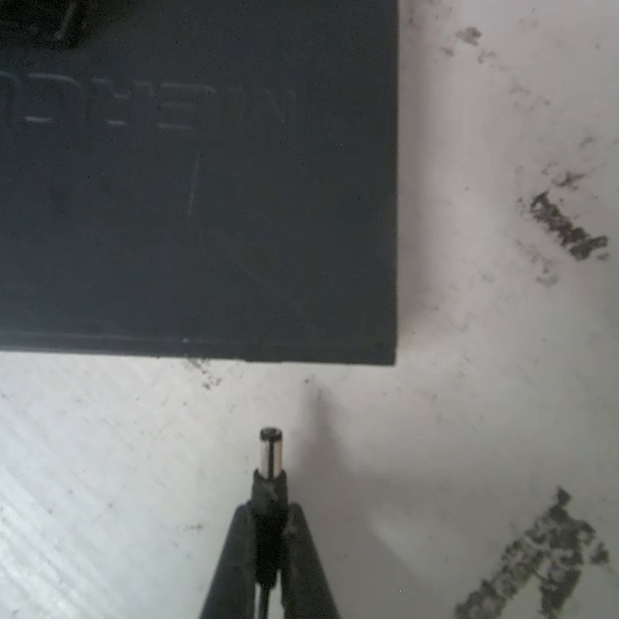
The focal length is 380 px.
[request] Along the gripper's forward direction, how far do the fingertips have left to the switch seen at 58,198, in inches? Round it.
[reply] I'd say 1 in.
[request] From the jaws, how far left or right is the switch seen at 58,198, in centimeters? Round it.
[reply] I'd say 5 cm to the left.
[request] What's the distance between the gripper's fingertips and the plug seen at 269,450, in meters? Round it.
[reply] About 0.02 m from the plug seen at 269,450.
